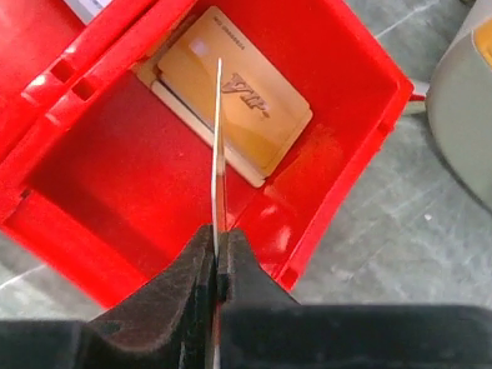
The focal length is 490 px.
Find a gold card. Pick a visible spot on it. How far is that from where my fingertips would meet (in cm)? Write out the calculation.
Where the fingertips would meet: pixel (230, 232), depth ≈ 14.9 cm
Gold card: pixel (269, 114), depth ≈ 29.4 cm
Forward = object depth - fingertip depth = 29.4 - 14.9 = 14.5 cm
Right of the fingertips ≈ 2.0 cm
Down from the fingertips ≈ -5.4 cm
Total distance = √(forward² + right² + down²) = √(14.5² + 2.0² + (-5.4)²) = 15.6 cm
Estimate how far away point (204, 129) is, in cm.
27.9
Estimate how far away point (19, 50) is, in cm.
24.4
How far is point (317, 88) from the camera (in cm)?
29.0
